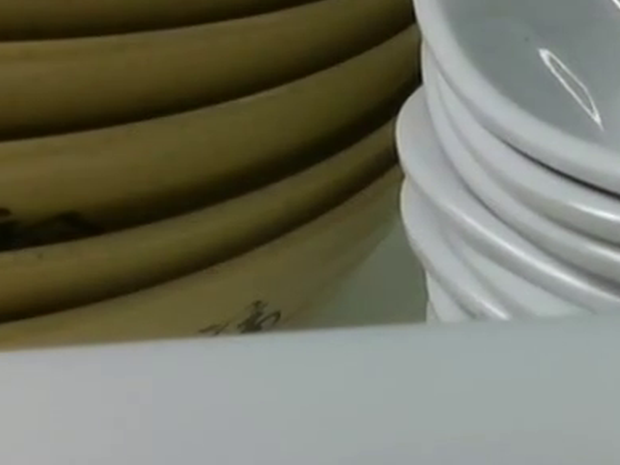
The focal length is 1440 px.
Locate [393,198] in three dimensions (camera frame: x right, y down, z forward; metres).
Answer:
(0.018, -0.007, 0.310)

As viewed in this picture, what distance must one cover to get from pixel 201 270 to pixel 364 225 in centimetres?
4.0

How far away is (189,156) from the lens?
0.887 feet

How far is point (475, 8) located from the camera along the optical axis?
23.3 centimetres

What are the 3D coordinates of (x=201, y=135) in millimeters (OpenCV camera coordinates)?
(-19, -17, 269)

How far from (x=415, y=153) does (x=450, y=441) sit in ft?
0.341

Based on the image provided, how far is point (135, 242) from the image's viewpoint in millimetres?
271

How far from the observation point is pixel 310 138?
0.945 ft

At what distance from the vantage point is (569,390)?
12.6cm

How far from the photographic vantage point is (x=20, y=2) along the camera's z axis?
0.251 meters

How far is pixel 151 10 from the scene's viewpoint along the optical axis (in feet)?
0.857

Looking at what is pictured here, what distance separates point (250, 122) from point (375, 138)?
0.037m

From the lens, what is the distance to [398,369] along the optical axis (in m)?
0.130

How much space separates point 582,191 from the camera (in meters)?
0.183

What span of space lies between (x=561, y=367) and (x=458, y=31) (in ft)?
0.340

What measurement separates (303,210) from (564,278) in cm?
10.8

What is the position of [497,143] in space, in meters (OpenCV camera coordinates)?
(0.025, -0.012, 0.196)
